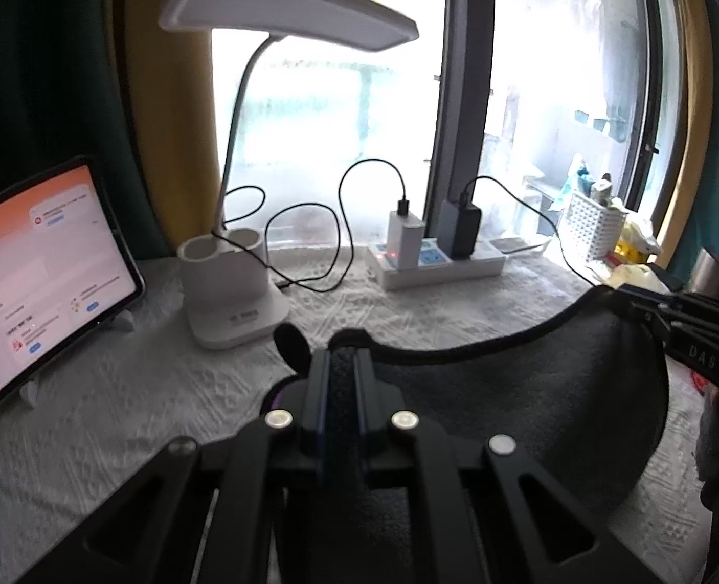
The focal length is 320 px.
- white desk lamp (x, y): 233,289
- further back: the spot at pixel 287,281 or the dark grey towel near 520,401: spot at pixel 287,281
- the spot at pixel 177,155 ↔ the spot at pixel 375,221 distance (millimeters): 366
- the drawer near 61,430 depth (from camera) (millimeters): Drawer not found
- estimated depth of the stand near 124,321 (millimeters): 254
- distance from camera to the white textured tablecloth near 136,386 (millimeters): 210
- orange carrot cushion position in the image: Orange carrot cushion not found
